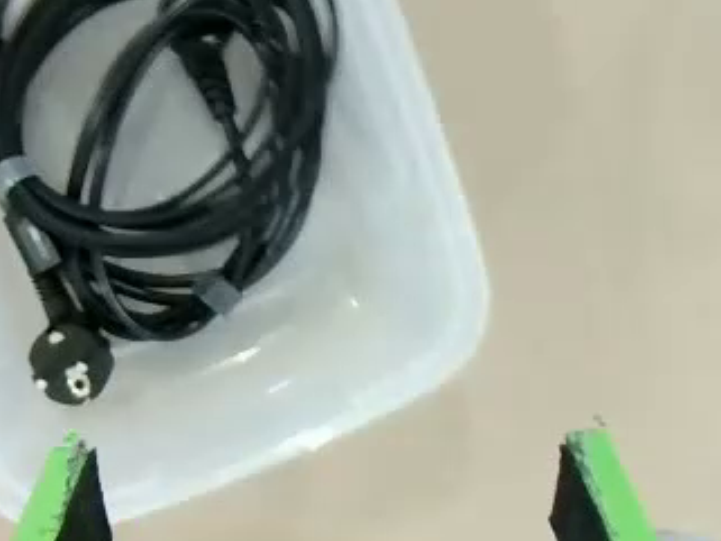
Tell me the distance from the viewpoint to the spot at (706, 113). ~45.1 cm.
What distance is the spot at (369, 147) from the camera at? ~34.4 cm.
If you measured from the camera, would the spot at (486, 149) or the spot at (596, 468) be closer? The spot at (596, 468).
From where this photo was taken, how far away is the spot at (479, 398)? ~43.0 cm.
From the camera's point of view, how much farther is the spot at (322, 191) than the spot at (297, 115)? ~9.5 cm.
